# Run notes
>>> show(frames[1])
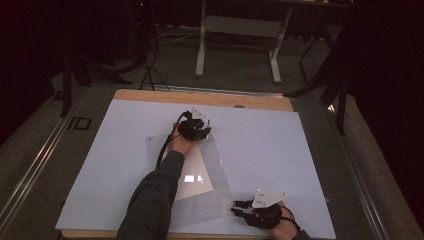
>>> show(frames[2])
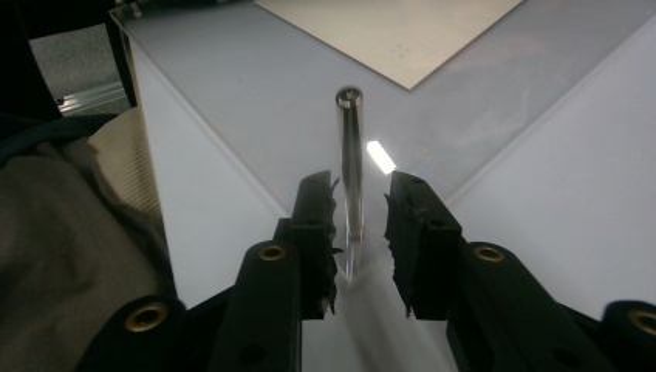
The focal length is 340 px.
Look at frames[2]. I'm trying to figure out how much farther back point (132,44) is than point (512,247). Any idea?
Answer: Point (132,44) sits 93 mm further back.
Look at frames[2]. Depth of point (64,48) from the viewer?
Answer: About 1334 mm.
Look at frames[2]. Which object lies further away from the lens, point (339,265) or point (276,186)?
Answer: Point (276,186), by depth.
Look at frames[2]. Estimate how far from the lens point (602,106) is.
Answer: It's 160 mm away.
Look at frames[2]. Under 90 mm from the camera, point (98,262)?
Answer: No
